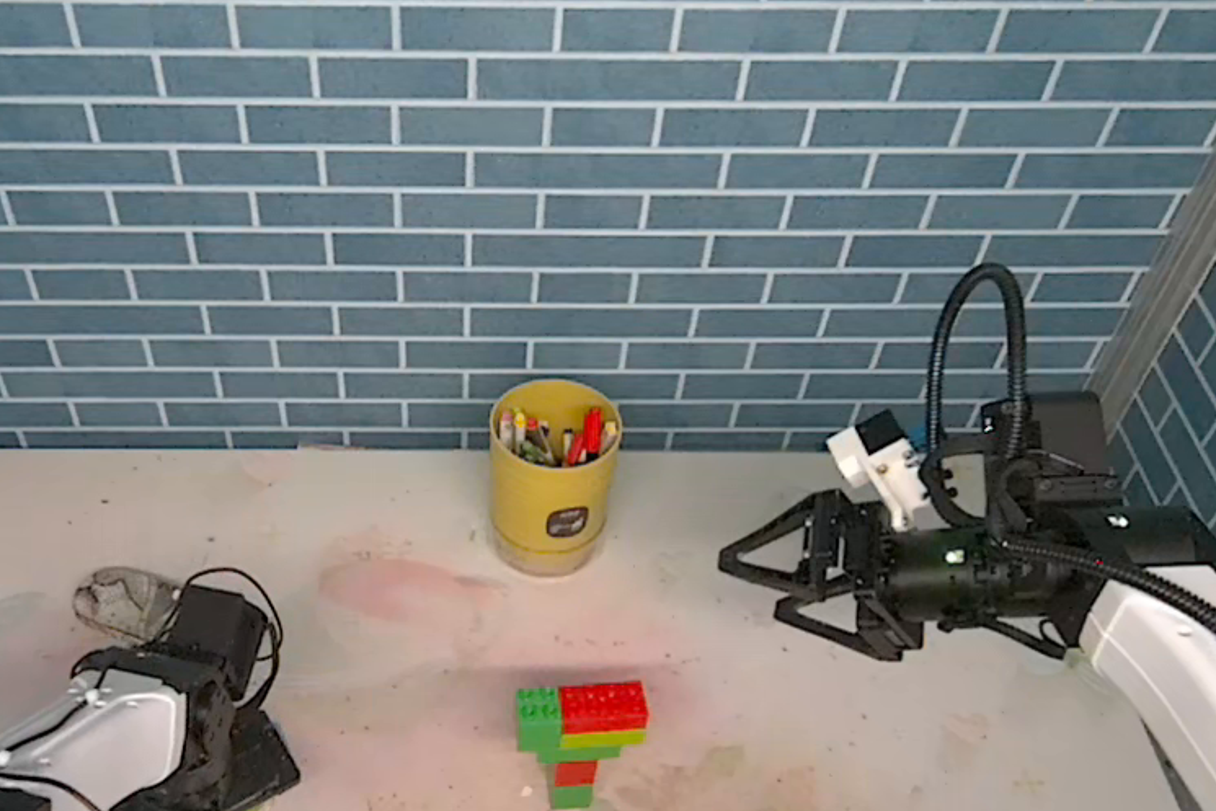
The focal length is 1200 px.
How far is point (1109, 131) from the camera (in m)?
1.001
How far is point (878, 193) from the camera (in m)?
1.044
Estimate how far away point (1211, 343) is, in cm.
106.3
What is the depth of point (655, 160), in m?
1.013
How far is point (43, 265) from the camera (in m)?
1.096
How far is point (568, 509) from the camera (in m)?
1.055
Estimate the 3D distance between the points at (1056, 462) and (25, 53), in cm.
80.2
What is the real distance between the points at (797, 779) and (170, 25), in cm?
78.4
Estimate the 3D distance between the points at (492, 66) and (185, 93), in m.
0.248
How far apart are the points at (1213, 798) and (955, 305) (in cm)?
34.4
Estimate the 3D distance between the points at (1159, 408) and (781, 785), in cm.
54.2
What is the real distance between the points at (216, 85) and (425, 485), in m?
0.426
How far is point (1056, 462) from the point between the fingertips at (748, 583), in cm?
21.0
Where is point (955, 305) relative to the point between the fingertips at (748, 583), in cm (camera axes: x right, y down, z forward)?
11.3, -17.3, -6.4
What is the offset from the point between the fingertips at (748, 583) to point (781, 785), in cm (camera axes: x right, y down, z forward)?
7.2, 17.1, 18.5
